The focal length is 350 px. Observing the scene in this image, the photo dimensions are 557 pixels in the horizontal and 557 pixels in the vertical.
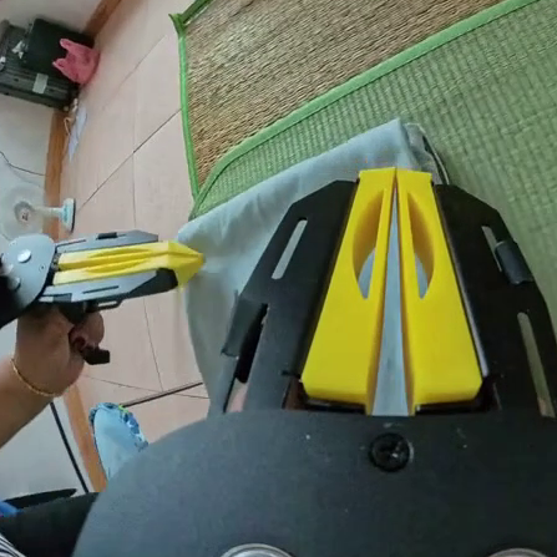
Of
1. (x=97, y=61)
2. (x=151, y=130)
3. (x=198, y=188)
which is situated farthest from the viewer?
(x=97, y=61)

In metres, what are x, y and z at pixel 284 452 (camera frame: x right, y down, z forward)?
(-0.001, 0.028, 0.055)

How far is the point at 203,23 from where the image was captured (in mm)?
457

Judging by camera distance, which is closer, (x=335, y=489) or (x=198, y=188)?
(x=335, y=489)

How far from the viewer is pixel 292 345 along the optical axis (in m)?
0.075

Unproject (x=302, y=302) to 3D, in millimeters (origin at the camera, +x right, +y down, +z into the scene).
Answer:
(5, 5, 80)

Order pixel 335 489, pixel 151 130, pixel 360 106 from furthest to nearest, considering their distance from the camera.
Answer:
pixel 151 130
pixel 360 106
pixel 335 489

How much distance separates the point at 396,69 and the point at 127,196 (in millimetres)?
2100

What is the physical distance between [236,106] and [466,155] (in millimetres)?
299

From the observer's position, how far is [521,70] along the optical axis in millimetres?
189

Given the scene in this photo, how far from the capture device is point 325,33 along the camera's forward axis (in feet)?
1.033

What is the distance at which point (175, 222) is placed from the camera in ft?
5.617

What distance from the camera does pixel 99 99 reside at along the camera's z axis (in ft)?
8.154

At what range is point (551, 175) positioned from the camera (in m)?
0.193

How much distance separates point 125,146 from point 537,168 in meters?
2.353

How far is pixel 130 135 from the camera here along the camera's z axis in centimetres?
205.1

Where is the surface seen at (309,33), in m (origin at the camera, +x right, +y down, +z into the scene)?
(0.019, -0.267, 0.328)

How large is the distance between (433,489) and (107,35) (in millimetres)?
3431

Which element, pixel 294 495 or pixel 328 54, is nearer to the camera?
pixel 294 495

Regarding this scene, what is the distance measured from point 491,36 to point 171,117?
178.3 centimetres

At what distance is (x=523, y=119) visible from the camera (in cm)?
19.7

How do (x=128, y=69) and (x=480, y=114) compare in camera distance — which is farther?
(x=128, y=69)

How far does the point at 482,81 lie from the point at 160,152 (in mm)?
1832
